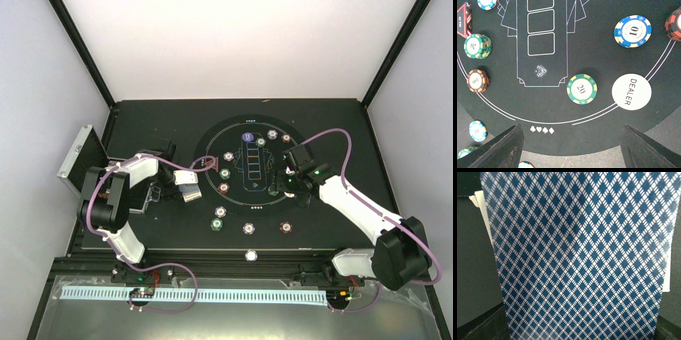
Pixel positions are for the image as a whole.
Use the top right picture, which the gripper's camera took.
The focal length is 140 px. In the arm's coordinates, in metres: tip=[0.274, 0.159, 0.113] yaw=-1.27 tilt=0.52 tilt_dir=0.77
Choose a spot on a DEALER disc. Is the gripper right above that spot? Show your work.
DEALER disc: pixel (631, 92)
Going straight down, the gripper lands at: (589, 108)
Error right in the picture ≈ 0.055 m
Error up in the picture ≈ 0.023 m
Picture right, in the arm's axes = (cos(yaw), sin(yaw)) = (cos(-1.27), sin(-1.27)) = (0.296, -0.955)
Picture up, in the arm's axes = (-sin(yaw), cos(yaw)) = (0.955, 0.296)
Move = error right × picture right + error up × picture up = 0.055 × (0.296, -0.955) + 0.023 × (0.955, 0.296) = (0.038, -0.046) m
New position = tip + move = (0.274, 0.159) + (0.038, -0.046) = (0.312, 0.113) m
Distance to move = √(0.038² + (-0.046)²) = 0.060 m
Lined up (within 0.02 m)? 0.060 ≥ 0.02, so no
